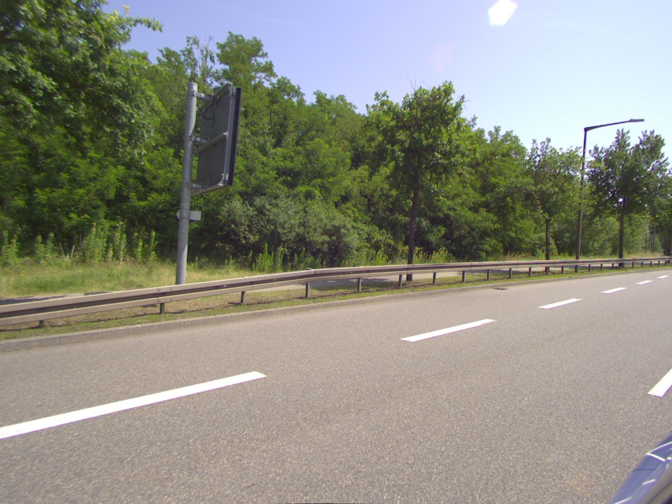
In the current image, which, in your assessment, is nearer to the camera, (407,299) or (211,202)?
(407,299)

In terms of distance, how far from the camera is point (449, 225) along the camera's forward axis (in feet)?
92.9

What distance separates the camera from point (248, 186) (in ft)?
61.5

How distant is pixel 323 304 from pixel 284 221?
821 centimetres

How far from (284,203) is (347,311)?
10051 mm

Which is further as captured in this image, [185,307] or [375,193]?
[375,193]

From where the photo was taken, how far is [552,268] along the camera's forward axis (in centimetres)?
2301

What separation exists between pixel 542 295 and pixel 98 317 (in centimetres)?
1222

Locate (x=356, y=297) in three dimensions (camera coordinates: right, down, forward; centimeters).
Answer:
(54, 116, 1117)

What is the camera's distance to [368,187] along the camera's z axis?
25.5 m

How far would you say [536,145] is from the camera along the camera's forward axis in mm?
22112

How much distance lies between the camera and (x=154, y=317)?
298 inches

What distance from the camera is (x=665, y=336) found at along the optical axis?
7.52 m

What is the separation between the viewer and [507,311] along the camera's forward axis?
1006 cm

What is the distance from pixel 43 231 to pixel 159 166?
5653mm

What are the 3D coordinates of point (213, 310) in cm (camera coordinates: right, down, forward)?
(-253, 115, 854)

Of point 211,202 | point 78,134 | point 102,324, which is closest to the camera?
point 102,324

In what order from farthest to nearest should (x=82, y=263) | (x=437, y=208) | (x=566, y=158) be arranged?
(x=437, y=208) → (x=566, y=158) → (x=82, y=263)

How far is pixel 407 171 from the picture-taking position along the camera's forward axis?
14.2 meters

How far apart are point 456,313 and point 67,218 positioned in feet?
45.4

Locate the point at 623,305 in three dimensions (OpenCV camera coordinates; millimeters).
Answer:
(7652, 1386, 11333)

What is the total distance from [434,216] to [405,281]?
1229 cm
